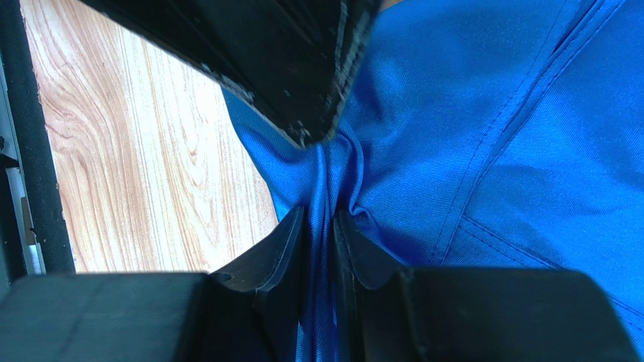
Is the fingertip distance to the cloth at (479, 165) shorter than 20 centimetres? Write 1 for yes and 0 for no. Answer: 1
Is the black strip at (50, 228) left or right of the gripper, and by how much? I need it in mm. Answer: Roughly 163 millimetres left.
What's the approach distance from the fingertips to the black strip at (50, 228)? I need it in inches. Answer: 0.8 inches forward.
